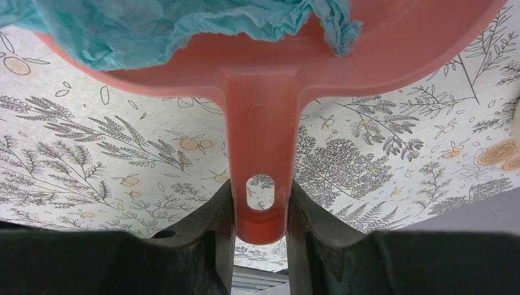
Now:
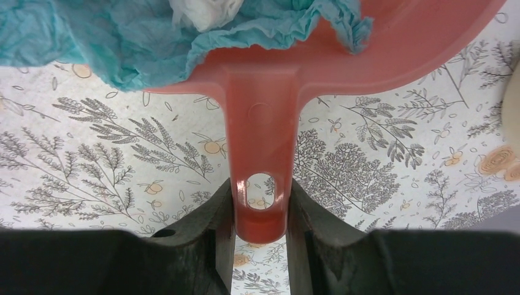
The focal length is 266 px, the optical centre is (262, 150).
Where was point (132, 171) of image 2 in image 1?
[103, 167]
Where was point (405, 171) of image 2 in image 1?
[399, 163]
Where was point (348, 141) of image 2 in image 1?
[341, 137]
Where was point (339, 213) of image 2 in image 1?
[327, 199]
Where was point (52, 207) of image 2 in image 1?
[22, 198]
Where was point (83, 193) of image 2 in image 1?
[52, 186]
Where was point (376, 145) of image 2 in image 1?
[372, 141]
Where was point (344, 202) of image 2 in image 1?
[333, 190]
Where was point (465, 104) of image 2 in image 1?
[477, 100]
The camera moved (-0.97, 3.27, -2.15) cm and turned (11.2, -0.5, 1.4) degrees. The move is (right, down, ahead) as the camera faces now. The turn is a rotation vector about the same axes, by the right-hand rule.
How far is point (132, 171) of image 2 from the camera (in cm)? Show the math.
In image 1: (103, 167)
Lens distortion: small
Corrected for the turn = (103, 167) rotated by (-11.2, 0.5, -1.4) degrees = (102, 224)
Shift in y = 224 − 171 = 53 px
Pixels from centre = 224 − 150 = 74 px
Depth = (focal length × move down − pixels from centre × move ahead) / shift = (266 × 3.27 − 74 × (-2.15)) / 53 = (869.82 − (-159.1)) / 53 = 1028.92 / 53 = 19.4 cm
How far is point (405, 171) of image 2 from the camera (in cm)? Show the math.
In image 1: (399, 163)
Lens distortion: small
Corrected for the turn = (399, 163) rotated by (-11.2, 0.5, -1.4) degrees = (407, 213)
Shift in y = 213 − 171 = 42 px
Pixels from centre = 213 − 150 = 63 px
Depth = (focal length × move down − pixels from centre × move ahead) / shift = (266 × 3.27 − 63 × (-2.15)) / 42 = (869.82 − (-135.45)) / 42 = 1005.27 / 42 = 23.9 cm
